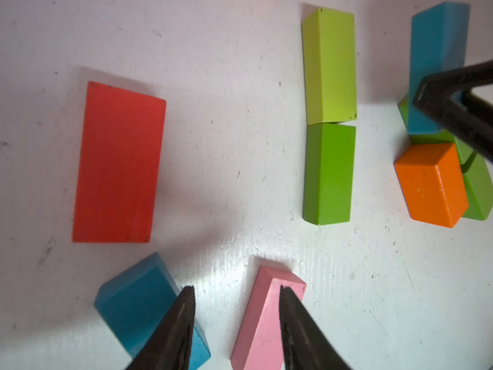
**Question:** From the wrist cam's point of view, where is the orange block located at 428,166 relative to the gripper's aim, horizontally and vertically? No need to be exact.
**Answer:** 0.14 metres right, 0.03 metres up

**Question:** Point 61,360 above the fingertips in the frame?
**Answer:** no

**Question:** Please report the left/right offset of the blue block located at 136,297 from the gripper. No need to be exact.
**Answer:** 0.05 metres left

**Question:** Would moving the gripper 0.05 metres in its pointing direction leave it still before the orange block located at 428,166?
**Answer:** yes

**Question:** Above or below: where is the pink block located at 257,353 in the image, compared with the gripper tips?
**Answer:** below

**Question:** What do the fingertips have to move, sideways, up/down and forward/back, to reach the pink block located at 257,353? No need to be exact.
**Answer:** 0.01 metres right, 0.05 metres down, 0.00 metres forward

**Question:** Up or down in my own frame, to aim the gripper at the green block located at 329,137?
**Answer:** up

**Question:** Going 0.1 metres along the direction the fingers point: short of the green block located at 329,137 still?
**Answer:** no

